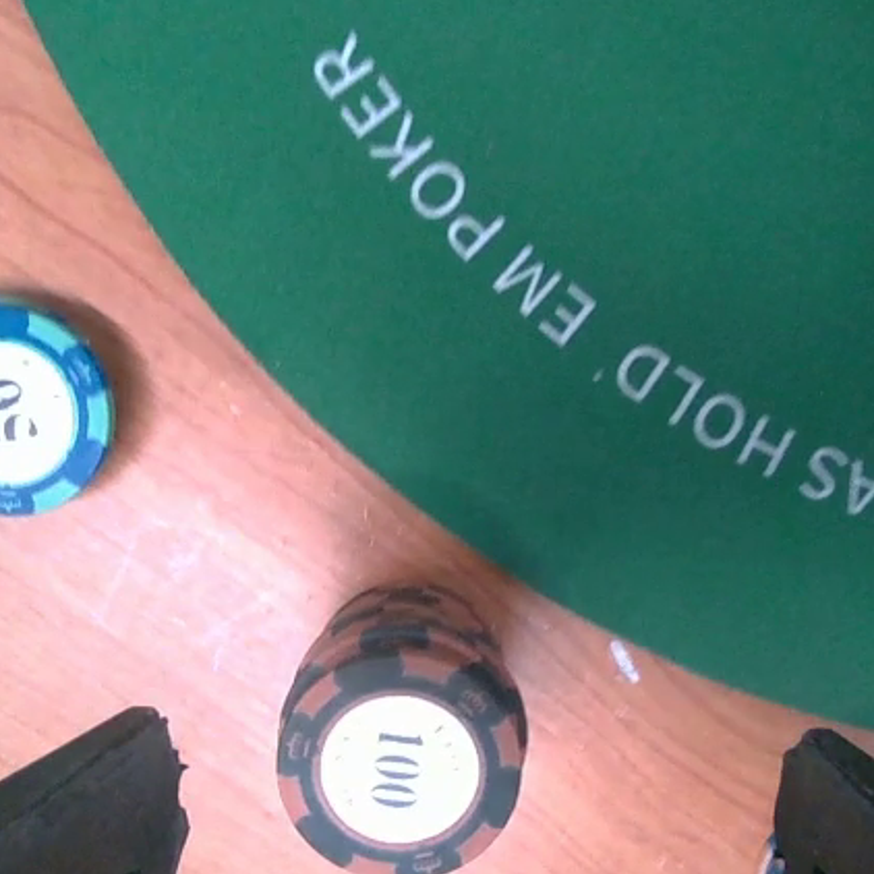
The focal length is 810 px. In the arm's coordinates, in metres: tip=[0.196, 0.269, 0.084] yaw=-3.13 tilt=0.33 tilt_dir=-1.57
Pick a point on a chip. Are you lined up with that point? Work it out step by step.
Chip: at (5, 398)
Going straight down, the gripper lands at: (487, 654)
Gap right in the picture ≈ -0.092 m
Gap up in the picture ≈ 0.042 m
Picture right, in the arm's axes = (cos(yaw), sin(yaw)) = (cos(-3.13), sin(-3.13)) = (-1.000, -0.012)
Picture up, in the arm's axes = (-sin(yaw), cos(yaw)) = (0.012, -1.000)
Move = gap right * picture right + gap up * picture up = -0.092 * (-1.000, -0.012) + 0.042 * (0.012, -1.000) = (0.093, -0.041) m
Target = tip + move = (0.196, 0.269) + (0.093, -0.041) = (0.289, 0.228) m
Distance to move = sqrt(0.093^2 + (-0.041)^2) = 0.102 m
Lined up (within 0.02 m)? 0.102 >= 0.02, so no
